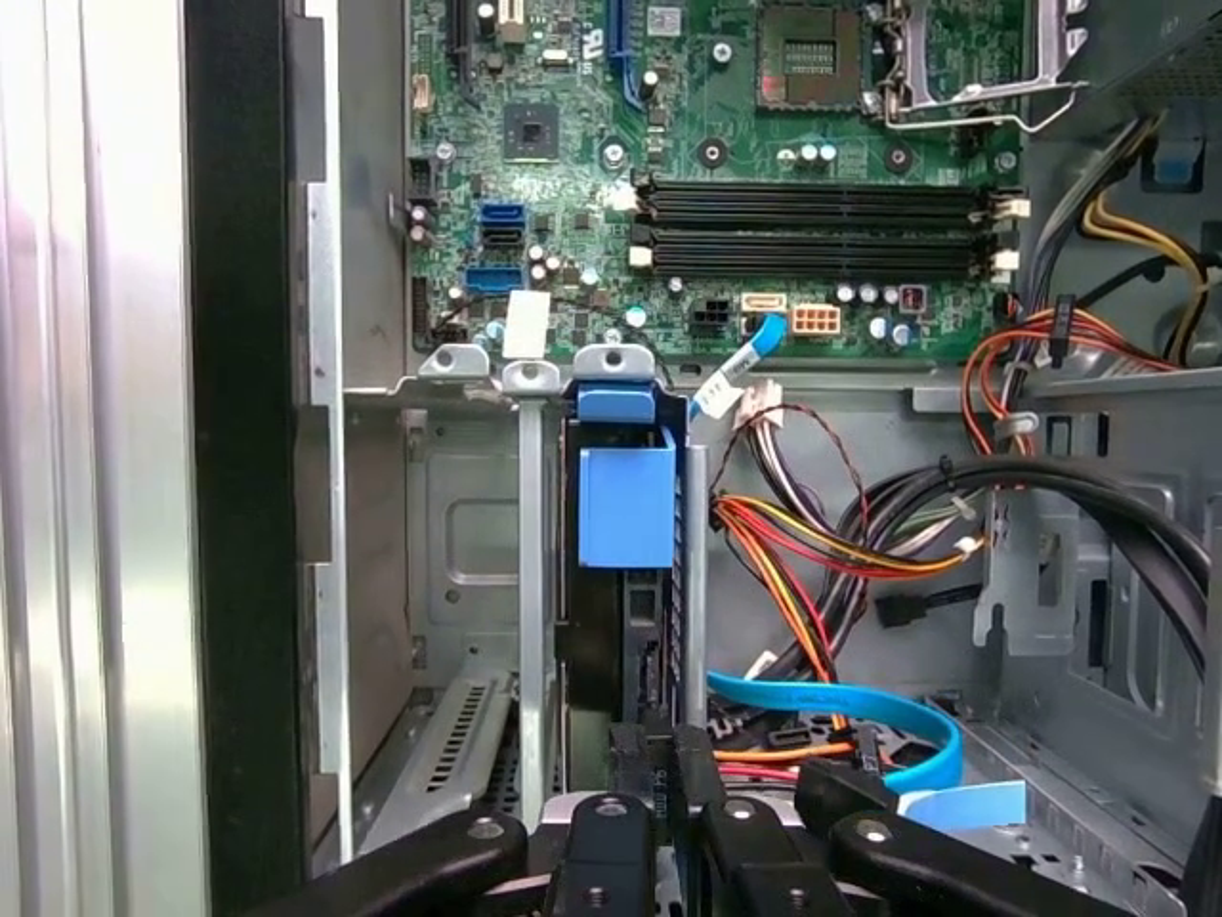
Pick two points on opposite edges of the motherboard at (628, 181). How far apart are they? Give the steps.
Actual size ≈ 24.2 cm
Edges: (409, 181), (1016, 181)
Size in pixels = 1016 - 409 = 607 px
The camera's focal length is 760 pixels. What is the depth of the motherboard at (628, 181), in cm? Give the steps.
Depth = focal length · actual size / size in pixels = 760 · 24.2 / 607 = 30.3 cm
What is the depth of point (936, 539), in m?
0.302
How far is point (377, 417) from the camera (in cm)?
26.3
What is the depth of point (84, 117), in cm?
31.0
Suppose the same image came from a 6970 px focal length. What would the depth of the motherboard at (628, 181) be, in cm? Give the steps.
Depth = focal length · actual size / size in pixels = 6970 · 24.2 / 607 = 277.9 cm
